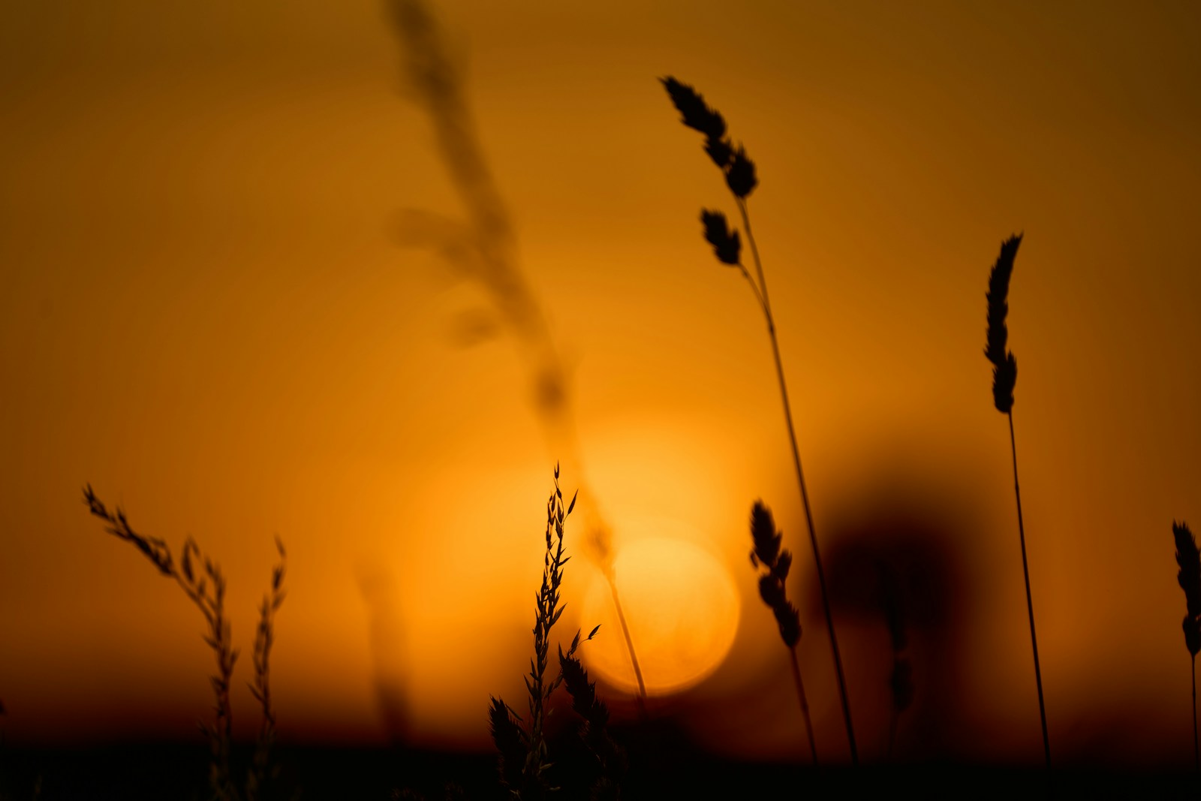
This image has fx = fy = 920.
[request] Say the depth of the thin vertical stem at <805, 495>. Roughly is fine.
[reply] Roughly 13 in.
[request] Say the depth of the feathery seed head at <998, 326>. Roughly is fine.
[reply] Roughly 13 in.
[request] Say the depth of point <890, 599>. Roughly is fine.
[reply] Roughly 16 in.
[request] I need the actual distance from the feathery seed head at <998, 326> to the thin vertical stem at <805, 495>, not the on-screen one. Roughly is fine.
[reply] Roughly 4 in.
